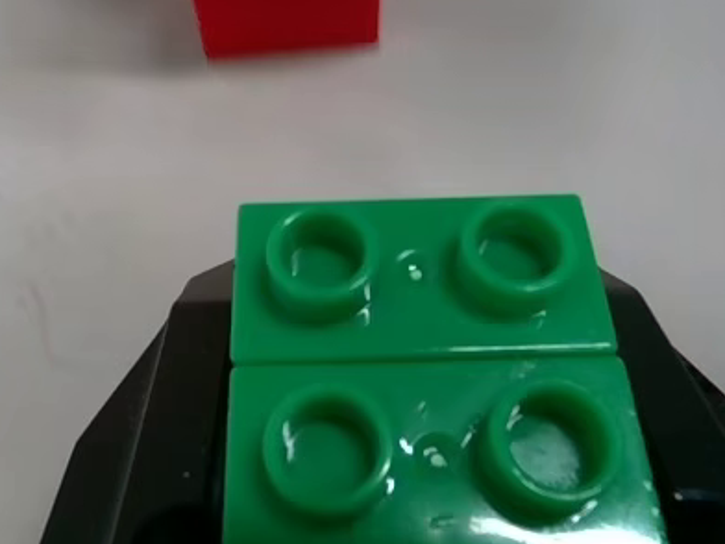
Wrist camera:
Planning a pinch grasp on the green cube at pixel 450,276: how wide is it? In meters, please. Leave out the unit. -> 0.016
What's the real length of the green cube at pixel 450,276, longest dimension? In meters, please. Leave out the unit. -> 0.035
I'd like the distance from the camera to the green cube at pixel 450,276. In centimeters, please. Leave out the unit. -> 7.0
